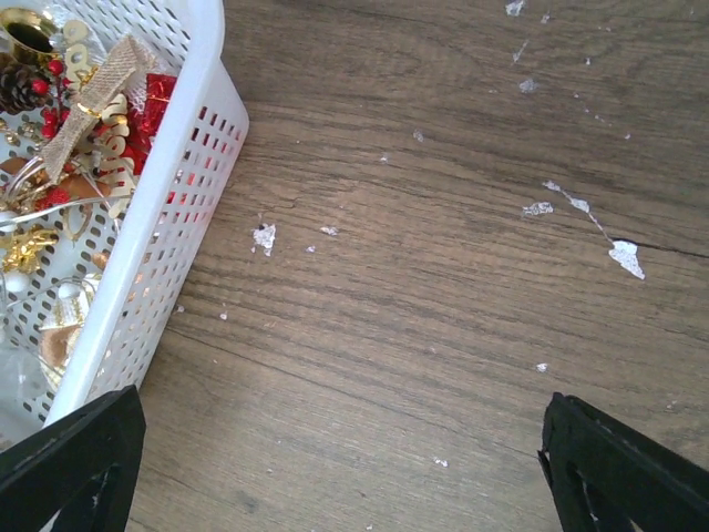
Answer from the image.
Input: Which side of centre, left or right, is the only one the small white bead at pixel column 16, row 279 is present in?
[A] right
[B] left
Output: B
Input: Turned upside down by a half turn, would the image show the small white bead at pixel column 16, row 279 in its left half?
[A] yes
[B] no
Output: B
